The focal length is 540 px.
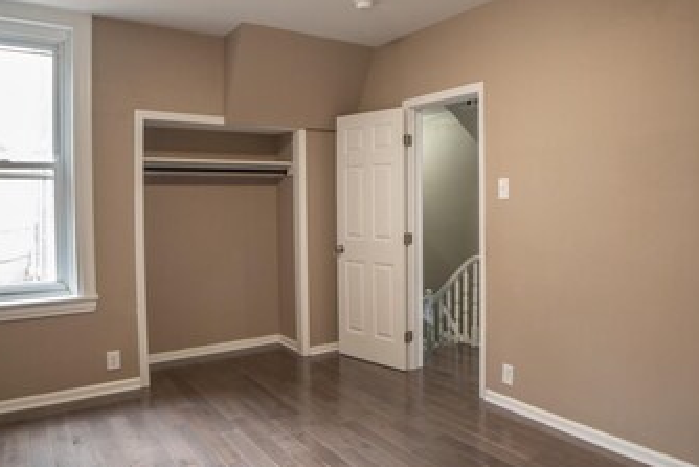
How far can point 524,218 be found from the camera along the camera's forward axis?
328 centimetres

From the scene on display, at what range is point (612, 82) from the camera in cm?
269

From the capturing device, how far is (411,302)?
169 inches

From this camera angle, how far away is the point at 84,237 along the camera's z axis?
13.1 ft

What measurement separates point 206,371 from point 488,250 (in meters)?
2.52

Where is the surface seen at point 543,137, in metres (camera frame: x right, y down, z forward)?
(1.19, -0.58, 3.11)

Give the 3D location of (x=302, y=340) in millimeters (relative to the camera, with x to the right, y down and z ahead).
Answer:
(-361, 917, 4862)

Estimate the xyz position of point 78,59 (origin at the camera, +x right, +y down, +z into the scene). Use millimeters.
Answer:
(-1778, -1182, 3892)

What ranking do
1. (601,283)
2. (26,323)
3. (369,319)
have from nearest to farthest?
(601,283) → (26,323) → (369,319)

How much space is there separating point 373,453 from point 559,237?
5.24 feet

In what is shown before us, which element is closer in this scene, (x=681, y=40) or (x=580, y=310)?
(x=681, y=40)

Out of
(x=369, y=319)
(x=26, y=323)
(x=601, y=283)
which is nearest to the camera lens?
(x=601, y=283)

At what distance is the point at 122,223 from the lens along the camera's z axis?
4.15 m

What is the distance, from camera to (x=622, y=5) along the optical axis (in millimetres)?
2603

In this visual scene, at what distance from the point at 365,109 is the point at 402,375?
228 centimetres

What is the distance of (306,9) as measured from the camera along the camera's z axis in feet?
12.1

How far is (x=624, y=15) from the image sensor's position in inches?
102

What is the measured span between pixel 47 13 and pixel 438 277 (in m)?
4.90

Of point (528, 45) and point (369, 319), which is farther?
point (369, 319)

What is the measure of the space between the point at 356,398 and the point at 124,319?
1758 millimetres

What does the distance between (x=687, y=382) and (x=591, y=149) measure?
4.19 ft

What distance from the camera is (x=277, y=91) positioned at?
441cm
